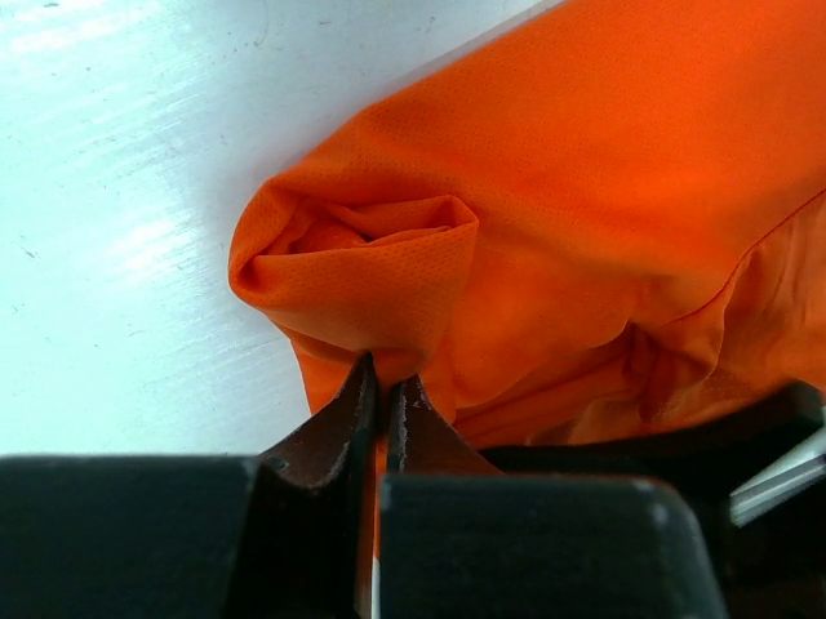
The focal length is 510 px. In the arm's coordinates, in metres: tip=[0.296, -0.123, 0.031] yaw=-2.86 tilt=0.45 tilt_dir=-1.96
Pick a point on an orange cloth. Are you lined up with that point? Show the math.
Orange cloth: pixel (572, 228)
Where the gripper would land: (375, 336)
Offset right in the picture ≈ 0.061 m
Offset up in the picture ≈ 0.034 m
Picture right, in the arm's axes = (cos(yaw), sin(yaw)) = (cos(-2.86), sin(-2.86)) = (-0.961, -0.278)
Picture up, in the arm's axes = (-sin(yaw), cos(yaw)) = (0.278, -0.961)
Move = offset right · picture right + offset up · picture up = 0.061 · (-0.961, -0.278) + 0.034 · (0.278, -0.961) = (-0.049, -0.050) m
Goal = tip + move = (0.296, -0.123) + (-0.049, -0.050) = (0.247, -0.173) m
Length of the move = √((-0.049)² + (-0.050)²) = 0.070 m
Lined up (within 0.02 m)? 0.070 ≥ 0.02, so no
